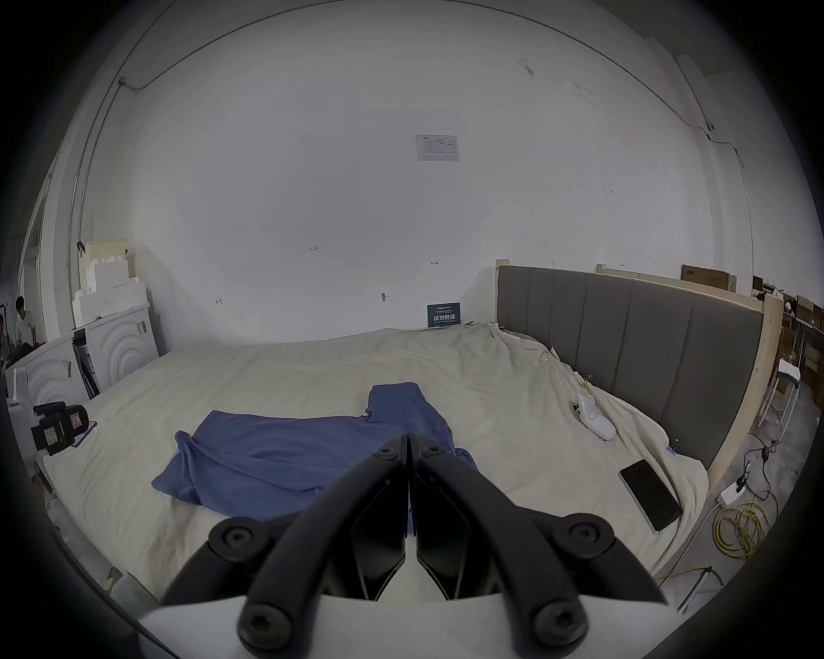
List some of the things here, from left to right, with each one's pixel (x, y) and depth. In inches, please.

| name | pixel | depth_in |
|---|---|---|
| blue folded shirt | [258, 467] | 13.8 |
| white handheld device | [585, 406] | 16.4 |

